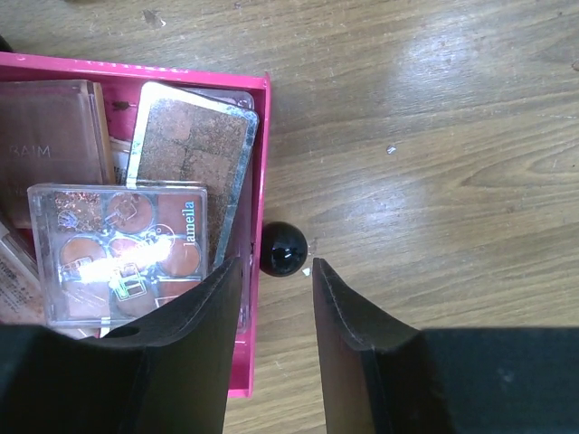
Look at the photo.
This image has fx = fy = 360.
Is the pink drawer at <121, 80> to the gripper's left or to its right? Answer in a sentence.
To line up with the pink drawer at <121, 80>, the gripper must shift left.
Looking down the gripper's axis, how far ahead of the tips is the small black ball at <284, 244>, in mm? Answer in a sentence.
Counting only the direction the gripper points, the small black ball at <284, 244> is ahead of the jaw tips by 28 millimetres.
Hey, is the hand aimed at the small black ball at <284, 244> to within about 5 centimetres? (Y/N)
Y
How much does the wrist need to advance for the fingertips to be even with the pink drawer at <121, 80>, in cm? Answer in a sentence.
Projected onto the approach axis, the distance from the fingertips to the pink drawer at <121, 80> comes to 7.1 centimetres.
